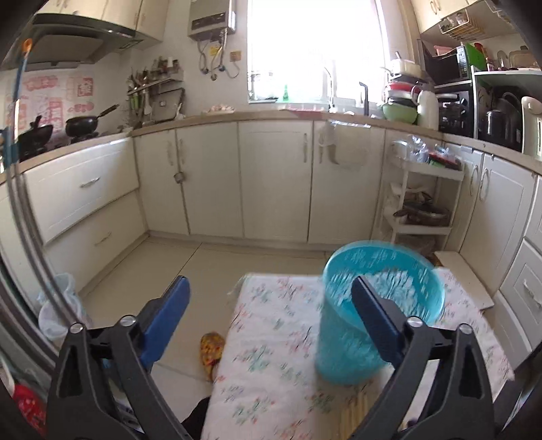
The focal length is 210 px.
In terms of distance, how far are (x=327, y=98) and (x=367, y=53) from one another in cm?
56.4

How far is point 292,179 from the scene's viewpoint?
3.357 ft

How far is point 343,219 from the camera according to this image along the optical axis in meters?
1.072

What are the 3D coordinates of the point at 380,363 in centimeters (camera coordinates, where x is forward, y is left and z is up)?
(14.7, -10.9, -14.1)

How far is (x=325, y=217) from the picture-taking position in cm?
108.3

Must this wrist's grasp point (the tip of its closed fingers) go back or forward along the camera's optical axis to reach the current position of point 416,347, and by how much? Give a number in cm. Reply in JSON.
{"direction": "back", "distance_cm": 8.0}

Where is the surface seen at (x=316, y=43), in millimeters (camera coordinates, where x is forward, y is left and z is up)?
(1138, -354, 1346)

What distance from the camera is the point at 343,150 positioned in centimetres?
80.8

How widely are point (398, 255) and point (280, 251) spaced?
1.017 metres

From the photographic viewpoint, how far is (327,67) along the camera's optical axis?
1.212 meters

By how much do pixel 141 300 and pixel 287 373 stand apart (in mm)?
912

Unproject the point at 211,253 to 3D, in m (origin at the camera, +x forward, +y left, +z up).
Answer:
(1.215, 0.353, -0.198)

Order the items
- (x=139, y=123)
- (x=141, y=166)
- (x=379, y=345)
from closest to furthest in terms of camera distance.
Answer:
(x=379, y=345) → (x=141, y=166) → (x=139, y=123)

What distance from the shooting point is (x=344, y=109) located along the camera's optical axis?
51.24 inches

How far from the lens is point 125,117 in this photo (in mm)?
1321

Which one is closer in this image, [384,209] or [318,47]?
[384,209]

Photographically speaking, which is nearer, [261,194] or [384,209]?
[384,209]

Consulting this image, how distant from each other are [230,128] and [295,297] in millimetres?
880

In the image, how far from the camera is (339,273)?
21.7 cm

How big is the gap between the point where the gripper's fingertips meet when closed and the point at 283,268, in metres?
0.983

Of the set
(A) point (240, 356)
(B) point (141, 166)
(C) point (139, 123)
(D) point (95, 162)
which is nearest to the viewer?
(A) point (240, 356)

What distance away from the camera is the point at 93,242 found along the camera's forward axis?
0.823 m

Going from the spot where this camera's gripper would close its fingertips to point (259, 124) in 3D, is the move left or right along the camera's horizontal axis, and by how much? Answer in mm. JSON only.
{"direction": "left", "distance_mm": 48}

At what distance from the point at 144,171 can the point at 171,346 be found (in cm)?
101.5

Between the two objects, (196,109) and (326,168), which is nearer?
(326,168)

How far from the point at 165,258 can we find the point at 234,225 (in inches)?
18.92

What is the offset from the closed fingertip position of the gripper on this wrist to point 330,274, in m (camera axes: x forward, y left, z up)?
(0.069, -0.061, -0.020)
